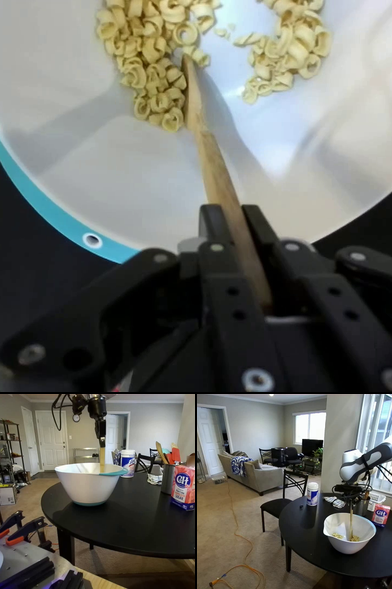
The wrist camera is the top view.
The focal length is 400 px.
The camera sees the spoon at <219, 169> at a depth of 19.3 cm.
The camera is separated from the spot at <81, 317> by 9.3 cm.
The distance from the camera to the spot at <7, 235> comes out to 48.9 cm.
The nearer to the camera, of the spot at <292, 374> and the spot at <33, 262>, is the spot at <292, 374>.
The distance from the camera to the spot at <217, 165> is 19.7 cm.
